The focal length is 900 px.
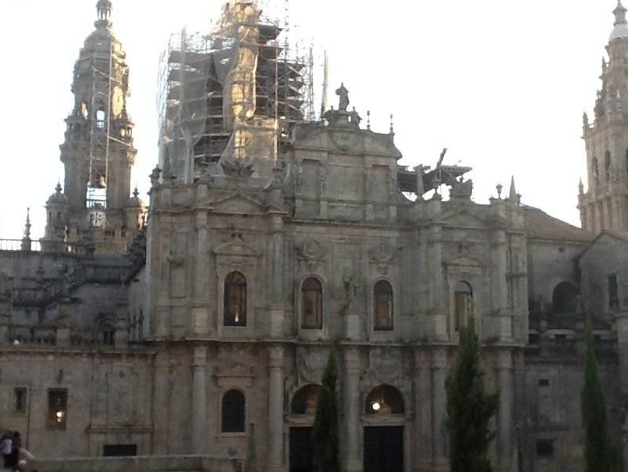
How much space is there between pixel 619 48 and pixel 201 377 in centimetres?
4391

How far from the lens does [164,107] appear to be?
5487 cm

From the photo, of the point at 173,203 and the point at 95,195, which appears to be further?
the point at 95,195

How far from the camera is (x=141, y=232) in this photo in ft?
167

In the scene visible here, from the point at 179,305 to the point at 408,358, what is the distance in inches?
416

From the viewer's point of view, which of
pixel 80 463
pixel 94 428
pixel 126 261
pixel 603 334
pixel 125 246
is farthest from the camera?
pixel 125 246

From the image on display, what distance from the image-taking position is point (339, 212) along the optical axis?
133ft

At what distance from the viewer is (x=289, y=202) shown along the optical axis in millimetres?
40019

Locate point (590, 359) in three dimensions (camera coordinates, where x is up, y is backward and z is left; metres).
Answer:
(-4.33, -31.50, -9.69)

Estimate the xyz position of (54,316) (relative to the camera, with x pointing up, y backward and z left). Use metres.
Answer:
(-4.46, -49.49, 14.34)

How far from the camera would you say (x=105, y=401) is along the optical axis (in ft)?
120

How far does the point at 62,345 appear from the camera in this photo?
36.5 m

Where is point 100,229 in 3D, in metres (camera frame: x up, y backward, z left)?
(0.54, -73.51, 17.49)

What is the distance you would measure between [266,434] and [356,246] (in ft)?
30.1

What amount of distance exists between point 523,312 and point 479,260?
130 inches

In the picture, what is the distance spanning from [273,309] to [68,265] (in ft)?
90.7

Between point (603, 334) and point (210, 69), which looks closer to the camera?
point (603, 334)

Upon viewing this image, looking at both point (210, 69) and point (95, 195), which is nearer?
point (210, 69)

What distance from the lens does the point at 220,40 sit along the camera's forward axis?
54390mm

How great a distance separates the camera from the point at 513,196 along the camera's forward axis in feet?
140

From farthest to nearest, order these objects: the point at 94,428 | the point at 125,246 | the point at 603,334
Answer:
the point at 125,246
the point at 603,334
the point at 94,428

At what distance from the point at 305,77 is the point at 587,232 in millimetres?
18502

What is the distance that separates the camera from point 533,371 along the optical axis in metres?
42.1
